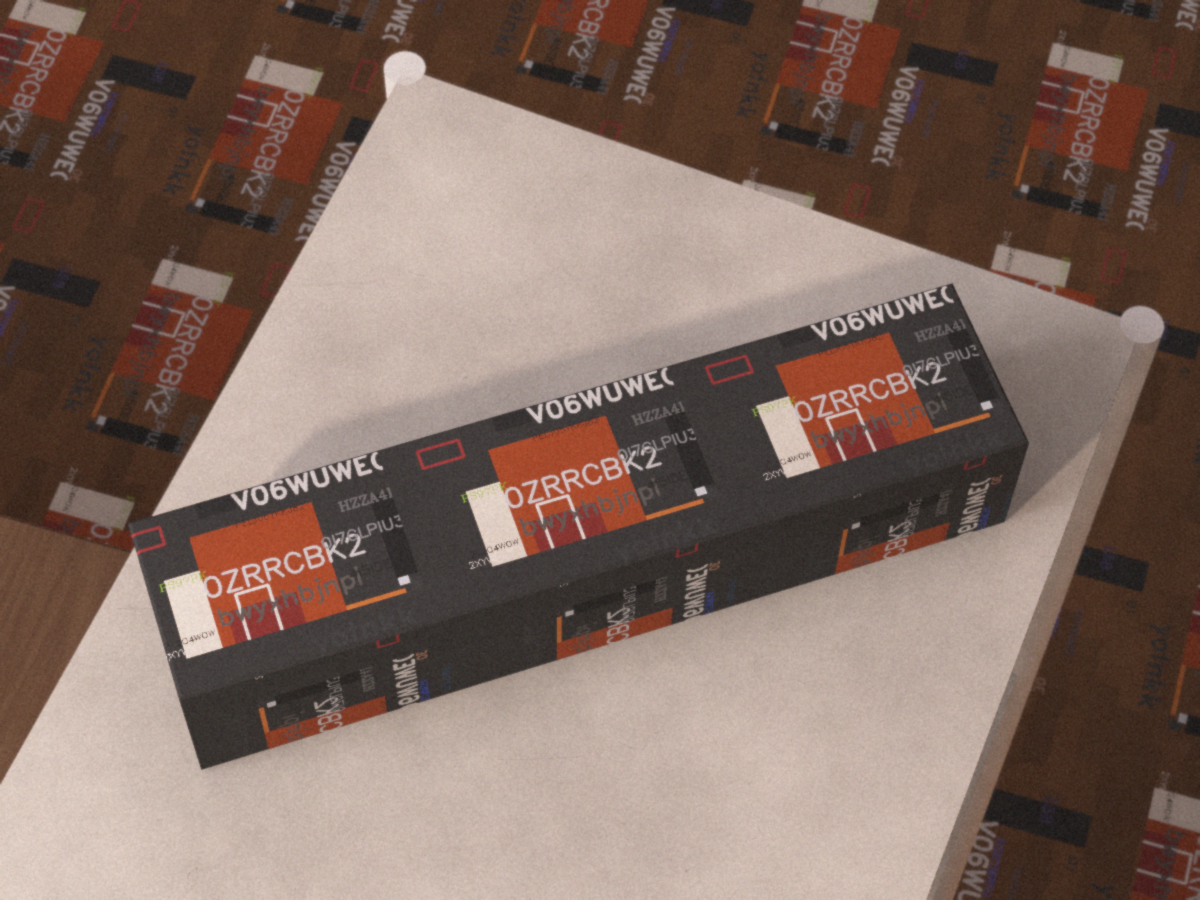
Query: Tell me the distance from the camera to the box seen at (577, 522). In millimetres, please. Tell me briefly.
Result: Roughly 588 millimetres from the viewpoint.
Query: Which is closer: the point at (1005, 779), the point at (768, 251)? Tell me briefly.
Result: The point at (768, 251) is nearer the lens.
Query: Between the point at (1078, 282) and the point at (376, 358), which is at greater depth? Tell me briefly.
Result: The point at (1078, 282), I'd say.
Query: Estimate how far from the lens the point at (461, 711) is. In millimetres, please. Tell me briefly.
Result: Somewhere near 610 millimetres.
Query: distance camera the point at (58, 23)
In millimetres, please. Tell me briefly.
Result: The point at (58, 23) sits about 2035 millimetres away.
